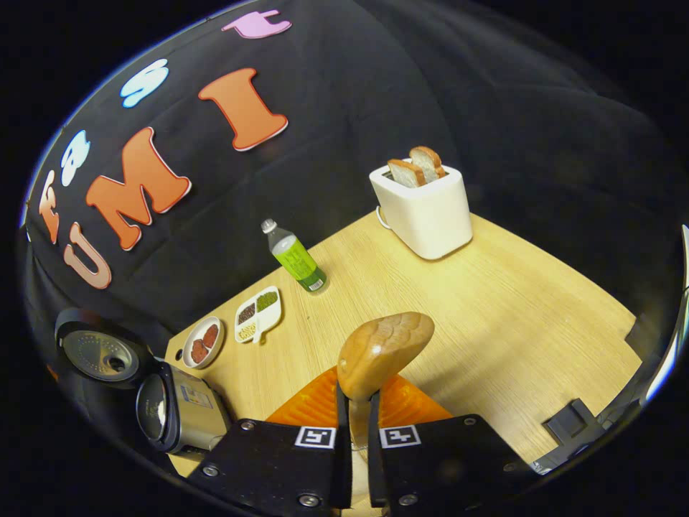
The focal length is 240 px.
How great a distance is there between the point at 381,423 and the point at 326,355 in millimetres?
324

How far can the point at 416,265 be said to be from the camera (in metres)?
0.444

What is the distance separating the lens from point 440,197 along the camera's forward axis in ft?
1.097

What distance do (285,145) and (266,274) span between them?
46.9 cm

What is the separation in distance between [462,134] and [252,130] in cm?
62.8

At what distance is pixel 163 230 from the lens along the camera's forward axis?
1.798ft

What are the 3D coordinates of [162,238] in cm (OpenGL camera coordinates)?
(-57.9, 7.7, -55.8)

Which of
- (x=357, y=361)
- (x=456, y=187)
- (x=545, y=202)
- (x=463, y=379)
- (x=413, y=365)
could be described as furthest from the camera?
(x=545, y=202)

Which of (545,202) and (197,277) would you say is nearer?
(545,202)

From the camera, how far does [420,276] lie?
0.416 m

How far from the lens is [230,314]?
62.9 cm

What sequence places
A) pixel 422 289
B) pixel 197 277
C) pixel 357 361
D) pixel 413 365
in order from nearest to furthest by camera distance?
1. pixel 357 361
2. pixel 413 365
3. pixel 422 289
4. pixel 197 277

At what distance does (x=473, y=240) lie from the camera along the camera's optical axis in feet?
1.367

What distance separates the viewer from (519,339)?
0.750 ft

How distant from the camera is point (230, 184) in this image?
0.559 metres

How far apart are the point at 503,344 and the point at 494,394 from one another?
0.082m

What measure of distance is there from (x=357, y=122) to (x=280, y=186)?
305 millimetres

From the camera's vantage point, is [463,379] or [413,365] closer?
[463,379]

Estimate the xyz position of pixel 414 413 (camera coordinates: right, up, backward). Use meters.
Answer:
(0.030, -0.079, -0.077)

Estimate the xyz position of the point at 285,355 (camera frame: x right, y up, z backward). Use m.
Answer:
(-0.120, -0.217, -0.411)

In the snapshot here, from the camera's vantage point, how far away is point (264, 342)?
46.6 centimetres

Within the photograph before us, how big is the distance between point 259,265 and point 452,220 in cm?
59.8
